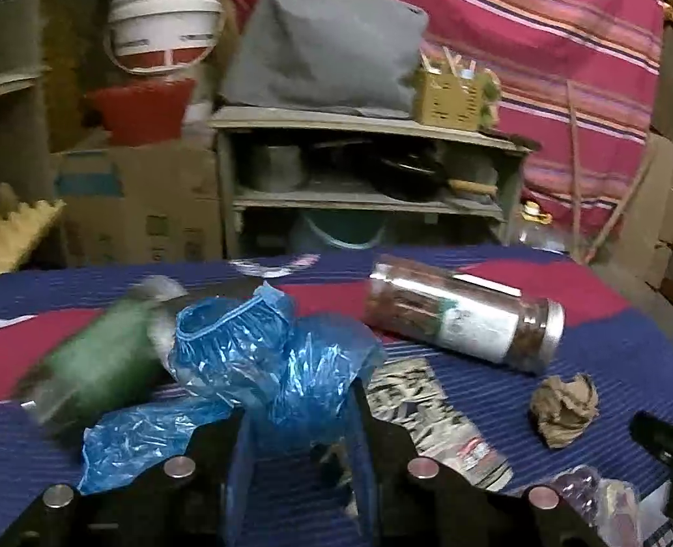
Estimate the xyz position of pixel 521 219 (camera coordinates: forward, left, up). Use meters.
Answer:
(1.245, -0.622, 0.185)

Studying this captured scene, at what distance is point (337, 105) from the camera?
35.77 inches

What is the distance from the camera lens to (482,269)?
15.09 inches

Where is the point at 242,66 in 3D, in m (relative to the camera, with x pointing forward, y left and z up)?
(0.913, 0.227, 0.532)

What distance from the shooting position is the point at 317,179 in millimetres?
1049

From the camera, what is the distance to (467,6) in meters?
1.036

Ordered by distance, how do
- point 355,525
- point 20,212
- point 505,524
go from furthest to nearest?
point 20,212
point 355,525
point 505,524

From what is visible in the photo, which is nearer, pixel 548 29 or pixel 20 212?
pixel 20 212

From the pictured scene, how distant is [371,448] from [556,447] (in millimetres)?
209

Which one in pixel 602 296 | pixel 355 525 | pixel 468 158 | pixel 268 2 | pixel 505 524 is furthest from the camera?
pixel 468 158

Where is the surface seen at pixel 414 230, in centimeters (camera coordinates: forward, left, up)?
(121.1, -23.9, 13.2)

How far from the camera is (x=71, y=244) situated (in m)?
0.730

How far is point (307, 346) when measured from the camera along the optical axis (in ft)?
0.426

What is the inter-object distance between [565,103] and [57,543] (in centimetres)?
171.6

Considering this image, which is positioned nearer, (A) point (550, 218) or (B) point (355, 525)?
(B) point (355, 525)

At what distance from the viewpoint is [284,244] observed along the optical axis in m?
1.133

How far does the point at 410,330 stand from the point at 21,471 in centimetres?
28.3

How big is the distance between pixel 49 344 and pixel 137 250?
0.559 m

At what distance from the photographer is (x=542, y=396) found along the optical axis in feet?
0.744

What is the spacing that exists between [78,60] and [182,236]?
0.561m

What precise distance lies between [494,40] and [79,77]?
1.242 metres

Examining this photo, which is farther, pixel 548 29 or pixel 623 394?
pixel 548 29

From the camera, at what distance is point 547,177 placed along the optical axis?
4.564 feet
